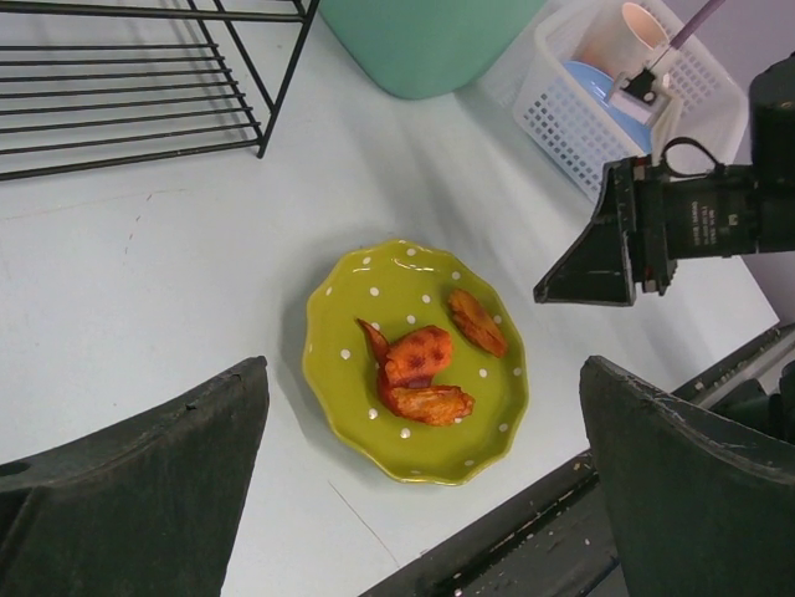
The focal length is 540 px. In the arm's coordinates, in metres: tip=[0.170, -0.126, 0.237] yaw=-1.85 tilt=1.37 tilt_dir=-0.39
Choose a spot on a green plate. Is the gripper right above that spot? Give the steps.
Green plate: pixel (390, 282)
Where the gripper would land: (252, 484)
Gap right in the image ≈ 0.087 m
Gap up in the image ≈ 0.163 m
Image right, in the arm's axes = (cos(yaw), sin(yaw)) = (cos(-1.85), sin(-1.85)) = (-0.276, -0.961)
Image up, in the arm's axes = (-sin(yaw), cos(yaw)) = (0.961, -0.276)
Move = gap right × image right + gap up × image up = 0.087 × (-0.276, -0.961) + 0.163 × (0.961, -0.276) = (0.133, -0.129) m
Target = tip + move = (0.170, -0.126) + (0.133, -0.129) = (0.303, -0.255) m
Distance to move = √(0.133² + (-0.129)²) = 0.185 m
Lined up (within 0.02 m)? 0.185 ≥ 0.02, so no
